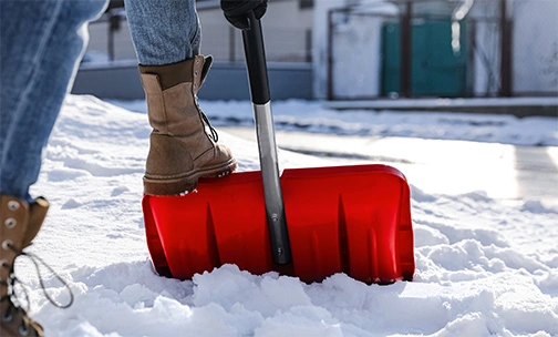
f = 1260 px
Query: the red snow shovel seen at (285, 212), width
Give it in meters.
Result: The width of the red snow shovel seen at (285, 212) is 0.49 meters.
Query: What distance is the red snow shovel seen at (285, 212) from the camera at in meters?
Result: The depth at the red snow shovel seen at (285, 212) is 2.41 meters.
Query: Is the breadth of the black shovel grip seen at (256, 61) smaller than 0.016 meters?
Result: No.
Query: In the real world, how wide is the metal shovel shaft seen at (267, 141) in meters?
Result: The metal shovel shaft seen at (267, 141) is roughly 0.03 meters across.
